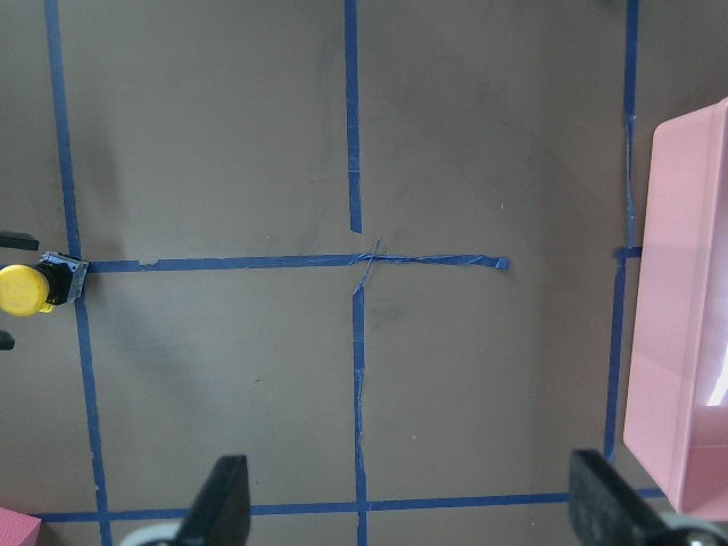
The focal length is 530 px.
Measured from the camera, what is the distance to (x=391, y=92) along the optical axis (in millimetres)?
441

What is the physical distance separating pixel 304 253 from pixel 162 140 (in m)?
0.151

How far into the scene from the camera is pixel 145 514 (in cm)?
49.7

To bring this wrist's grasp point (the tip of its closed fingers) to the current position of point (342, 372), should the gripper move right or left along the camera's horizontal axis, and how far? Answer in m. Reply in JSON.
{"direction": "left", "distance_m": 0.032}

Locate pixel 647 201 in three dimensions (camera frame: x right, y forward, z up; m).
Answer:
(0.247, 0.460, 0.064)

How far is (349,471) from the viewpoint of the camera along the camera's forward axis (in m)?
0.496

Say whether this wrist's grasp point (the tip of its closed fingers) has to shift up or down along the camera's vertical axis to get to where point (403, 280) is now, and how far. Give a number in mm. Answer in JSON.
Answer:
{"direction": "up", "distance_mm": 53}

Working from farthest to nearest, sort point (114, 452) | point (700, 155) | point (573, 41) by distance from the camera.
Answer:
point (114, 452) → point (573, 41) → point (700, 155)

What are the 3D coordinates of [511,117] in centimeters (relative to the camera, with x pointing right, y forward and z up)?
(12.4, 44.8, 13.3)

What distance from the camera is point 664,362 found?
0.428 metres

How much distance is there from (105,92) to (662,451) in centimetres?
54.1

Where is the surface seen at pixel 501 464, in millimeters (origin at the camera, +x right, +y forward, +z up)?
(129, 500, -180)

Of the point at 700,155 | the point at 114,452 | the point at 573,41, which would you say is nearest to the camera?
the point at 700,155

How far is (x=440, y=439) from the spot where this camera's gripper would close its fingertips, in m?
0.352

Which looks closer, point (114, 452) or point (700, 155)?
point (700, 155)

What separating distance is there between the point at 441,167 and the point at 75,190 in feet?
1.023

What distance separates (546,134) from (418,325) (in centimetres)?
19.9

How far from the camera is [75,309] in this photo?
463 mm

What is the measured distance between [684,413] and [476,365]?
16.5 cm

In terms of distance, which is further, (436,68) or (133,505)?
(133,505)

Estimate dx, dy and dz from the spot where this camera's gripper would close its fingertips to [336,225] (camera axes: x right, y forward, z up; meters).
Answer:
(-0.037, 0.298, 0.100)

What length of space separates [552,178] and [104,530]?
52.6cm

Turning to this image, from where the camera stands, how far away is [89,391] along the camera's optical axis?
0.476 meters

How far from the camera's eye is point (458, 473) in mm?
500

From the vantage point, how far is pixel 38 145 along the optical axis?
439 mm

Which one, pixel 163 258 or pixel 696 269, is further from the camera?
pixel 163 258

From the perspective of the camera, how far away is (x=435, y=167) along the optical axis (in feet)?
1.485
